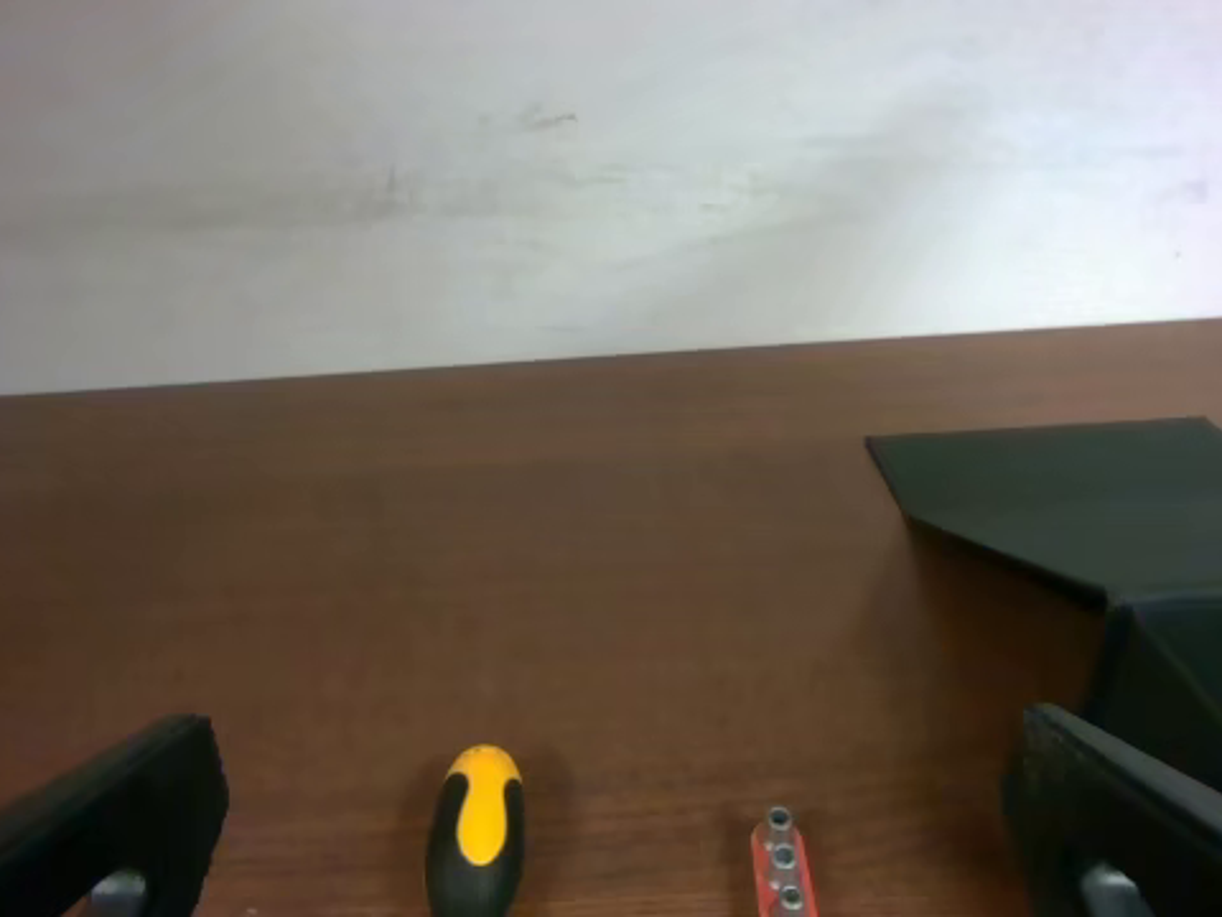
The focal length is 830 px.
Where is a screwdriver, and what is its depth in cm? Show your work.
Location: (477, 831)
Edges: (431, 830), (523, 830)
Size in pixels = 523 - 431 = 92 px
Actual size: about 2.7 cm
Depth = focal length * actual size / size in pixels = 830 * 2.7 / 92 = 24.4 cm
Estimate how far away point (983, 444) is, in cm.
48.3
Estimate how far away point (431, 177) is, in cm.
55.2
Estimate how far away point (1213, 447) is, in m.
0.47
